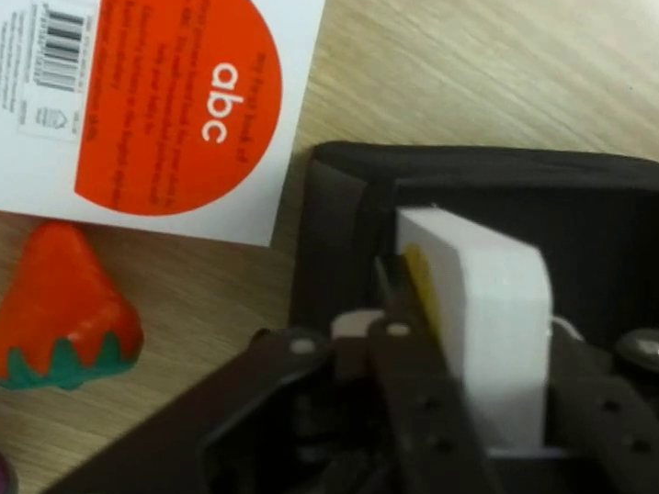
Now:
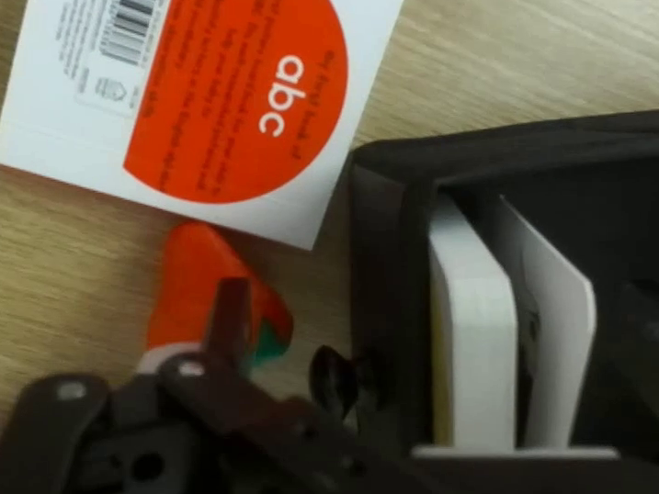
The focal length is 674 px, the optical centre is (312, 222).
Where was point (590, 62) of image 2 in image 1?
[465, 118]
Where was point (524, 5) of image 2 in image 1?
[407, 56]
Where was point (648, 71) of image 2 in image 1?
[518, 133]
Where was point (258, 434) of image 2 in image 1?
on the gripper
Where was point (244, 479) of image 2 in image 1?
on the gripper
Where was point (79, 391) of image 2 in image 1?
on the gripper
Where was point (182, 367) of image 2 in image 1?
on the gripper
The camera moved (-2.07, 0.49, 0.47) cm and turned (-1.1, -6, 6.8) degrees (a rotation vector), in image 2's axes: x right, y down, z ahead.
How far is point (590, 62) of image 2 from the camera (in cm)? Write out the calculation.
In image 1: (465, 118)
Lens distortion: small
Corrected for the turn = (465, 118) rotated by (1.1, 6, -6.8) degrees = (527, 79)
Disparity in x = 527 - 590 = -63 px
Pixels from centre = 527 - 312 = 215 px
Depth = (focal length * move right - pixels from centre * move ahead) / disparity = (674 * (-2.07) - 215 * 0.47) / (-63) = (-1395.18 - 101.05) / (-63) = -1496.23 / (-63) = 23.7 cm
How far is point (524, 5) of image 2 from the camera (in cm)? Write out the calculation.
In image 1: (407, 56)
Lens distortion: small
Corrected for the turn = (407, 56) rotated by (1.1, 6, -6.8) degrees = (459, 24)
Disparity in x = 459 - 524 = -65 px
Pixels from centre = 459 - 312 = 147 px
Depth = (focal length * move right - pixels from centre * move ahead) / disparity = (674 * (-2.07) - 147 * 0.47) / (-65) = (-1395.18 - 69.09) / (-65) = -1464.27 / (-65) = 22.5 cm
